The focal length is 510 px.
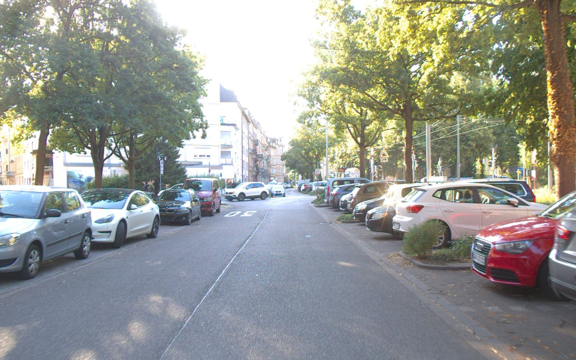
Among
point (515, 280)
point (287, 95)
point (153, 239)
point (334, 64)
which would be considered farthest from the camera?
point (287, 95)

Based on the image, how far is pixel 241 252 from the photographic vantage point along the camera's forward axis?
37.7 feet

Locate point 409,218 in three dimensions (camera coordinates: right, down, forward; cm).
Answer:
(277, 83, 1159)

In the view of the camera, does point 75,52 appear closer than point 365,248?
No

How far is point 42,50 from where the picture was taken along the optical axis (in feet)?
63.8

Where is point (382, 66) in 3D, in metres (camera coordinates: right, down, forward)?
(3.63, -4.17, 19.49)

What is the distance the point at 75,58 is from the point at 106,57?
2.29 meters

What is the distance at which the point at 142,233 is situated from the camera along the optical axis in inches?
581

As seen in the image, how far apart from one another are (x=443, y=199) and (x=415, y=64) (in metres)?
10.6

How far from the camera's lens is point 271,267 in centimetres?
930

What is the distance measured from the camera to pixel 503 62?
1683 centimetres

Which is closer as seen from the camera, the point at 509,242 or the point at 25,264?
the point at 509,242

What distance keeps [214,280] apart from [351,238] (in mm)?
7585

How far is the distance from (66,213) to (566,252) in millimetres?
8627

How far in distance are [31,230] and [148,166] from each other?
4542cm

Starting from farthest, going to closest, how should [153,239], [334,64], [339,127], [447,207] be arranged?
[339,127] → [334,64] → [153,239] → [447,207]

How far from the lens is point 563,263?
509 cm

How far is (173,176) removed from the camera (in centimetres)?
5385

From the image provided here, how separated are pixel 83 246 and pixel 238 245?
12.4ft

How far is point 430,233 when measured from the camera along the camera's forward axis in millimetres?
9466

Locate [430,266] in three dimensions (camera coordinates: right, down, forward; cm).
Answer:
(247, 143, 881)

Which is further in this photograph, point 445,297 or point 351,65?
point 351,65

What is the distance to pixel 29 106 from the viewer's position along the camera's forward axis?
59.1 ft
